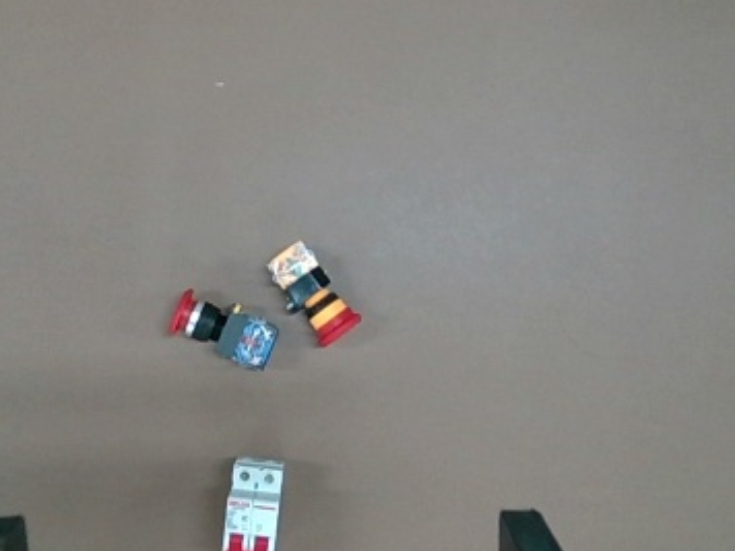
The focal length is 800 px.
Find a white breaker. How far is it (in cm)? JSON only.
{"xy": [259, 479], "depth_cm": 57.0}
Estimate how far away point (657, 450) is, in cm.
61.2
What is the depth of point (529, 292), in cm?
62.0
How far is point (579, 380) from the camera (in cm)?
61.6
